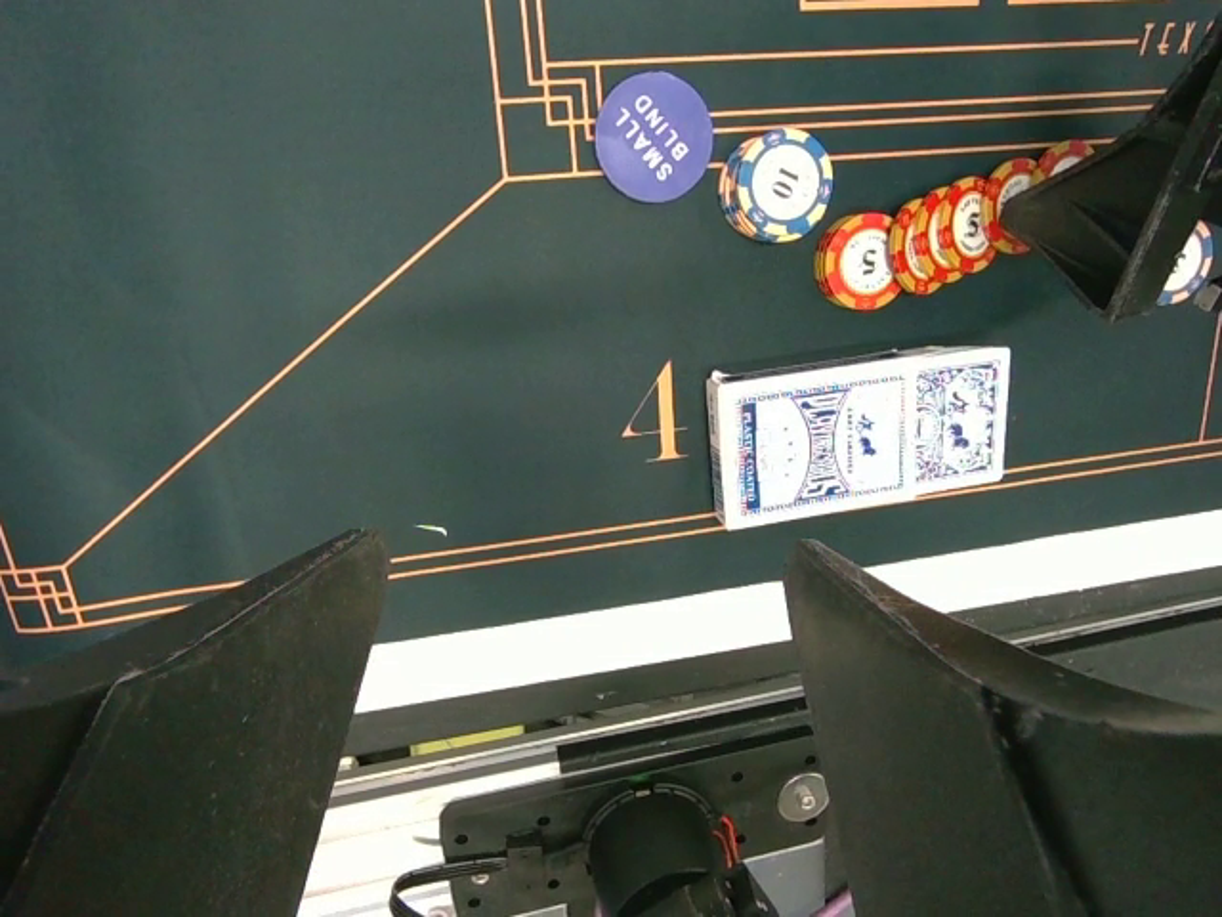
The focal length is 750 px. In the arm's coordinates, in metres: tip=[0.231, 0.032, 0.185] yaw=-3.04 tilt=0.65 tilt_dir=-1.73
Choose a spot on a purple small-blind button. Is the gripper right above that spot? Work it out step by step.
Purple small-blind button: at (653, 134)
Going straight down, the gripper lands at: (520, 399)
Gap right in the picture ≈ 0.055 m
Gap up in the picture ≈ 0.105 m
Picture right, in the arm's axes = (cos(yaw), sin(yaw)) = (cos(-3.04), sin(-3.04)) = (-0.995, -0.101)
Picture up, in the arm's axes = (-sin(yaw), cos(yaw)) = (0.101, -0.995)
Move = gap right × picture right + gap up × picture up = 0.055 × (-0.995, -0.101) + 0.105 × (0.101, -0.995) = (-0.044, -0.110) m
Target = tip + move = (0.231, 0.032) + (-0.044, -0.110) = (0.187, -0.078) m
Distance to move = √((-0.044)² + (-0.110)²) = 0.118 m
Lined up (within 0.02 m)? 0.118 ≥ 0.02, so no
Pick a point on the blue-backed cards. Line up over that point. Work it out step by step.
Blue-backed cards: at (860, 438)
Going straight down, the gripper lands at: (520, 399)
Gap right in the picture ≈ 0.148 m
Gap up in the picture ≈ -0.018 m
Picture right, in the arm's axes = (cos(yaw), sin(yaw)) = (cos(-3.04), sin(-3.04)) = (-0.995, -0.101)
Picture up, in the arm's axes = (-sin(yaw), cos(yaw)) = (0.101, -0.995)
Move = gap right × picture right + gap up × picture up = 0.148 × (-0.995, -0.101) + (-0.018) × (0.101, -0.995) = (-0.149, 0.003) m
Target = tip + move = (0.231, 0.032) + (-0.149, 0.003) = (0.082, 0.035) m
Distance to move = √((-0.149)² + 0.003²) = 0.149 m
Lined up to begin with (within 0.02 m)? 0.149 ≥ 0.02, so no
